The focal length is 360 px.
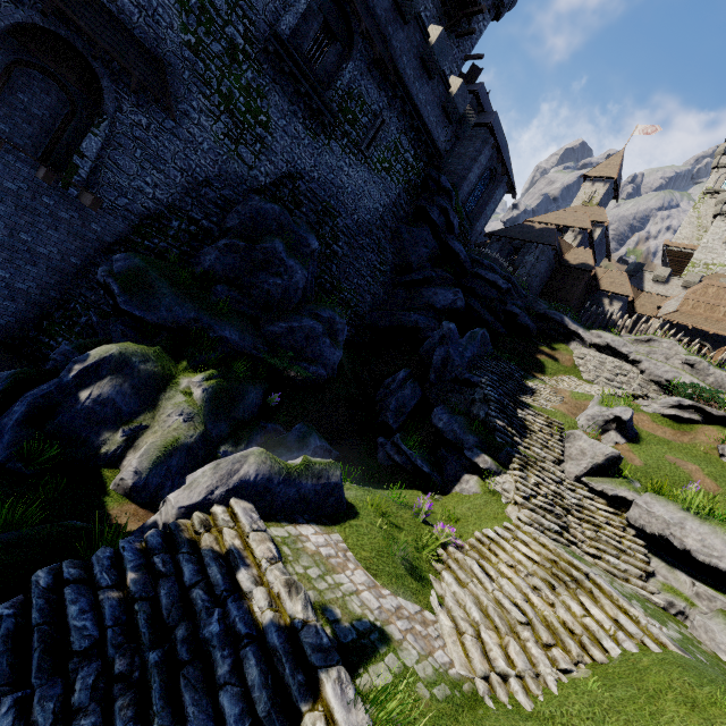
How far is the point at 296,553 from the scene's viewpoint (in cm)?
638

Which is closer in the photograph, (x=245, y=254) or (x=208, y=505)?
(x=208, y=505)

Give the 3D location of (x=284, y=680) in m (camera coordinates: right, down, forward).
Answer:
(-0.92, 3.70, 4.23)

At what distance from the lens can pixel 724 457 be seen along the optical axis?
1485cm

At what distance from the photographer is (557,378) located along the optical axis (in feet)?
78.6

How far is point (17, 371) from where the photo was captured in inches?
379

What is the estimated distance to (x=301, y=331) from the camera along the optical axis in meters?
15.7

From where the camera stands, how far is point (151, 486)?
8.87 meters

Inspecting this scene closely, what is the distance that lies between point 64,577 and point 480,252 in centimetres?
3139

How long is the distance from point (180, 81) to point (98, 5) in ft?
9.18

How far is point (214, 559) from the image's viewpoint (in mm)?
5543

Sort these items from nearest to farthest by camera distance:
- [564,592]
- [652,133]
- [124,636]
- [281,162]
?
[124,636] → [564,592] → [281,162] → [652,133]

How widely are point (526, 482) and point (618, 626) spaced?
488 cm

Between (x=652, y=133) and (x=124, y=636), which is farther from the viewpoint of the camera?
(x=652, y=133)

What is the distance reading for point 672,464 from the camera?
46.8 feet

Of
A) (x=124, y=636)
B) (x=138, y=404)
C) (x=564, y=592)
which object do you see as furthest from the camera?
(x=138, y=404)

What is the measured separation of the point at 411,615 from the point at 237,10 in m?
20.6

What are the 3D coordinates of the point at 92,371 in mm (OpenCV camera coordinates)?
(-6993, 220, 9383)

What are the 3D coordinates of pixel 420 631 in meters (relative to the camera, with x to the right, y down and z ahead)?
(0.97, 4.55, 6.16)

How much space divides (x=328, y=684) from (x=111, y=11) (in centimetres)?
1897

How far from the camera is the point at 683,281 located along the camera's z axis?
43312 mm

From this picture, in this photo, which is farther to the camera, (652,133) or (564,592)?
(652,133)

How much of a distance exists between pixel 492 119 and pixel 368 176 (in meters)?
11.8
